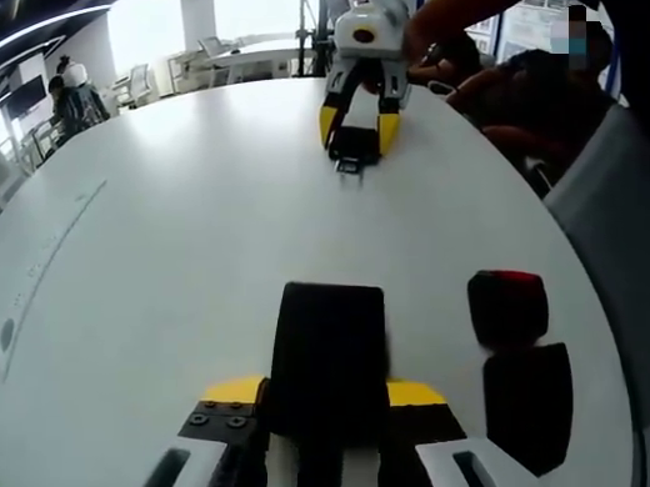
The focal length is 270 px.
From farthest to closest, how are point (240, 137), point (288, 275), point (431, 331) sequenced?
1. point (240, 137)
2. point (288, 275)
3. point (431, 331)

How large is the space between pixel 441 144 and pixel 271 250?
263mm

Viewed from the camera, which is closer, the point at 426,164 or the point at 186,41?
the point at 426,164

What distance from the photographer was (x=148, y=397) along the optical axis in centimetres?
10.4

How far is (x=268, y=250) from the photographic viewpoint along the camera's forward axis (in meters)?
0.177

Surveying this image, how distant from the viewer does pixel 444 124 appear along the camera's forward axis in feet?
1.180

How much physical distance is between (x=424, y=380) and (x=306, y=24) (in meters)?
1.945

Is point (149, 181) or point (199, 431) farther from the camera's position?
point (149, 181)

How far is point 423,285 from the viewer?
160mm

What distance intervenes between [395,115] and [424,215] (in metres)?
0.122

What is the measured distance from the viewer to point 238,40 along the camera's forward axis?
116.60 inches

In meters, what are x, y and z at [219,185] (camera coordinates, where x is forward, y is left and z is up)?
(0.230, 0.099, 0.055)

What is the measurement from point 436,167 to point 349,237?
0.486 feet

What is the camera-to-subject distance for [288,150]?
274mm

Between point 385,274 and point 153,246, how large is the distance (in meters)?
0.176

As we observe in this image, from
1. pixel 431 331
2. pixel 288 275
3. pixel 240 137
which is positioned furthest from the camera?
pixel 240 137

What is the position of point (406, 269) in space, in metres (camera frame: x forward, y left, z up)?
(0.169, -0.054, -0.017)

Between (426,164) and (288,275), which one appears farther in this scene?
(426,164)

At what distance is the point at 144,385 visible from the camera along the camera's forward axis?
109mm

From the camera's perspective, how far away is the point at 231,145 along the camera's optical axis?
0.944 feet

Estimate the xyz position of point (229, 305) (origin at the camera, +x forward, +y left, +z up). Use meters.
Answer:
(0.148, 0.057, -0.037)

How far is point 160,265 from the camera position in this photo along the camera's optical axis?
0.166 meters

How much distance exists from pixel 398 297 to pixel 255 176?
16.9 cm
